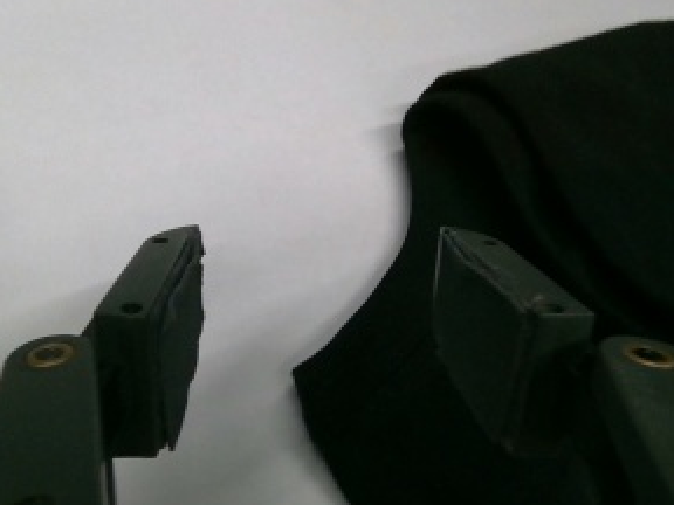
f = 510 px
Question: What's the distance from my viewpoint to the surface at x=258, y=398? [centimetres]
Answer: 11.8 cm

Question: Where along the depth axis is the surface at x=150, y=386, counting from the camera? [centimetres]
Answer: 6.9 cm

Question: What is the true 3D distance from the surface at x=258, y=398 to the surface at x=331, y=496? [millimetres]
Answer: 27 mm

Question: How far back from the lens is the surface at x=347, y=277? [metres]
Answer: 0.144 m

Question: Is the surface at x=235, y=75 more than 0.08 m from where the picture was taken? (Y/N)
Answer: Y

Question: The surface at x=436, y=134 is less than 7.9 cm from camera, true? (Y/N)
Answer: N

